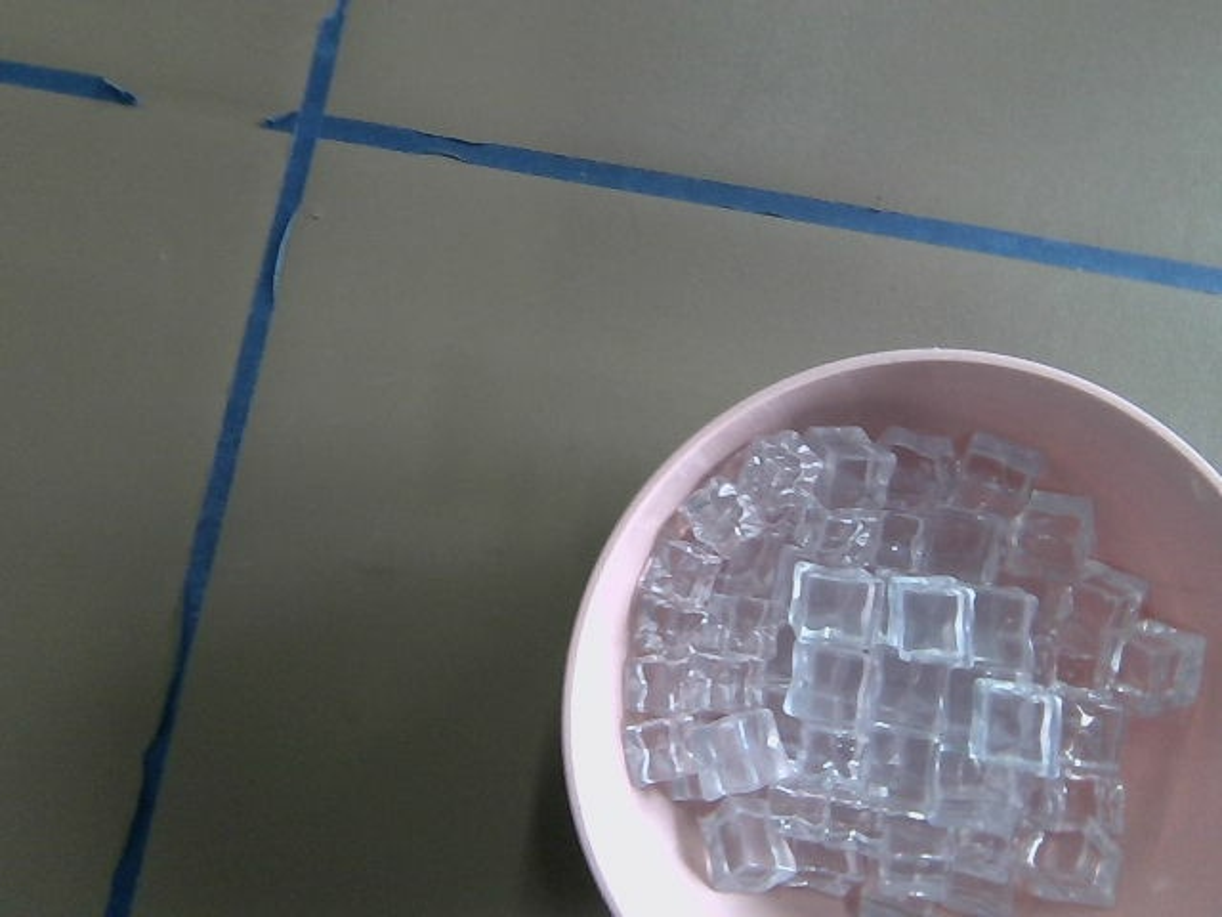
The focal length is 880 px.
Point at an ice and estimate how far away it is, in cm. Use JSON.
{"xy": [749, 851], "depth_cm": 28.7}
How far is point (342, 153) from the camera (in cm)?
36.2
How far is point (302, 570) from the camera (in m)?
0.351
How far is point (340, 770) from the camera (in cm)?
34.5
